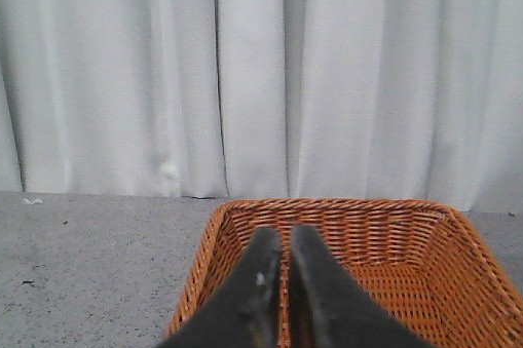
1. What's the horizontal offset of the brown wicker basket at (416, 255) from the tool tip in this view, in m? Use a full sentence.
To line the gripper up with the brown wicker basket at (416, 255), it needs to move 0.137 m to the right.
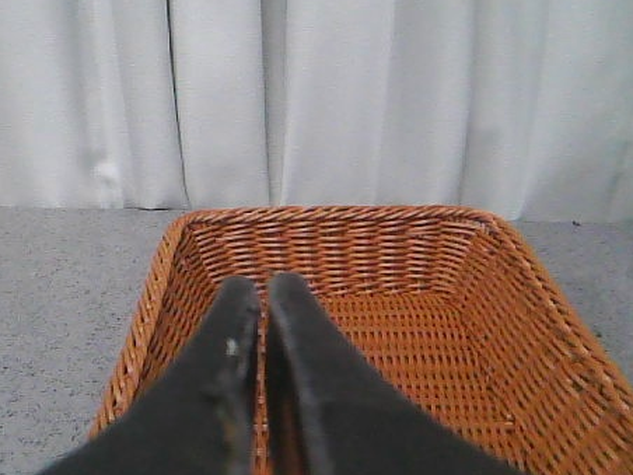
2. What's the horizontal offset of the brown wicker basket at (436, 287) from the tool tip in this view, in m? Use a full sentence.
To line the gripper up with the brown wicker basket at (436, 287), it needs to move 0.135 m to the right.
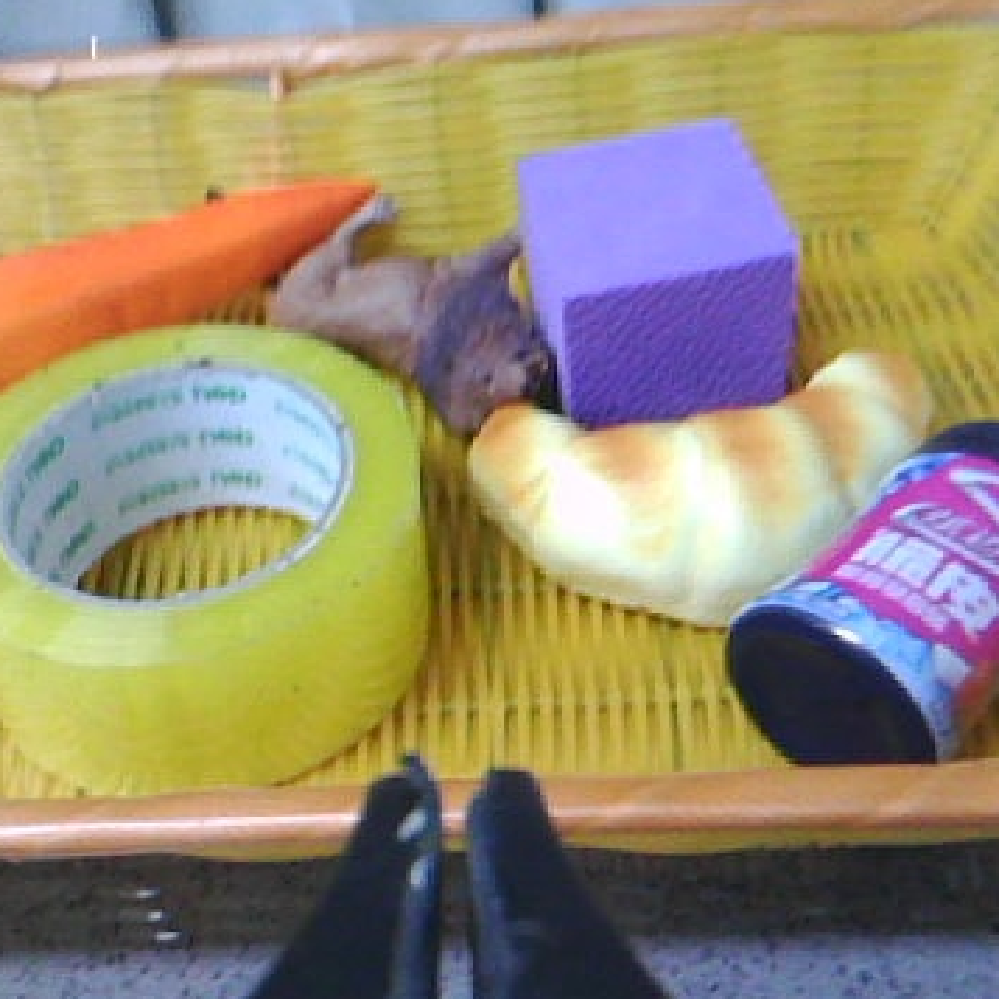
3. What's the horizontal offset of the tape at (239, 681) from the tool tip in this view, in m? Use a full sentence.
To line the gripper up with the tape at (239, 681), it needs to move 0.038 m to the left.
